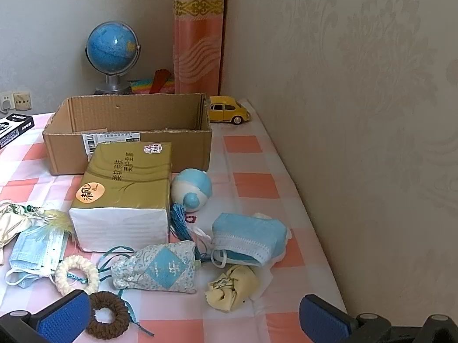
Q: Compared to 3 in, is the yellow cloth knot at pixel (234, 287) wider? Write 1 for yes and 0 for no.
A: 0
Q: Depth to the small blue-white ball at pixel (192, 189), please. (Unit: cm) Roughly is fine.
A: Approx. 36 cm.
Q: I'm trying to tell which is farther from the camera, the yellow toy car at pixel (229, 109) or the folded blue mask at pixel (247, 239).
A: The yellow toy car.
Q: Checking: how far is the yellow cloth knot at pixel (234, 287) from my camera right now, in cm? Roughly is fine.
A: Approx. 28 cm.
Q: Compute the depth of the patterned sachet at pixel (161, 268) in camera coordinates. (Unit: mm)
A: Approx. 288 mm.
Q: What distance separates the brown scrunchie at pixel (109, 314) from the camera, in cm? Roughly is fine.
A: Approx. 27 cm.
